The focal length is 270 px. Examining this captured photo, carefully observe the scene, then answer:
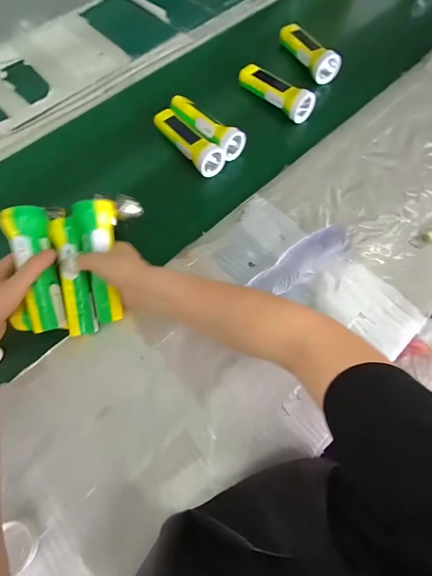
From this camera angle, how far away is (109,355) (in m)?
0.395

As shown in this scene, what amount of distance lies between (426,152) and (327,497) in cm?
60.5

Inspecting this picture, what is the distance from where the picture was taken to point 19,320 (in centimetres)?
35.9

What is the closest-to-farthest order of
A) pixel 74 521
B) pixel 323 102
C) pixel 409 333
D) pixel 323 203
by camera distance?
pixel 74 521
pixel 409 333
pixel 323 203
pixel 323 102

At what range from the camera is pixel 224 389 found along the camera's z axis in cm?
37.2

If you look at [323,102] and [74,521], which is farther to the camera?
[323,102]

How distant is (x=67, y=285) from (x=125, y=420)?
0.651 ft

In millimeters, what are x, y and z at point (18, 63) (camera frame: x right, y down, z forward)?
(-459, -523, 635)

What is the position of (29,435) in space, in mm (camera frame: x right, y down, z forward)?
(-242, 192, 355)

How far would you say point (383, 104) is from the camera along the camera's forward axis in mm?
558

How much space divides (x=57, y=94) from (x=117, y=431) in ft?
2.245

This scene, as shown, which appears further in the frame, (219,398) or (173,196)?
(173,196)

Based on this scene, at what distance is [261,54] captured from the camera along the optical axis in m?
0.632

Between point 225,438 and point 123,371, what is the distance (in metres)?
0.166

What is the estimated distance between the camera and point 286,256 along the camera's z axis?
1.441 feet

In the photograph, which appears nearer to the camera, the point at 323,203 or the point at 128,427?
the point at 128,427

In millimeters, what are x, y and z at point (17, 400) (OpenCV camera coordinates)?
(-272, 154, 374)

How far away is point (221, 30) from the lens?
0.651 meters

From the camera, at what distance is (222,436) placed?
35.3 centimetres

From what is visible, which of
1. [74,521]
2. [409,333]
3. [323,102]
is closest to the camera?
[74,521]

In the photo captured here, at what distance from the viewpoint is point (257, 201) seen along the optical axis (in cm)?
48.8

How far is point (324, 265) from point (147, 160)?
15.39 inches

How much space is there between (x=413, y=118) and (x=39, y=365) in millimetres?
803
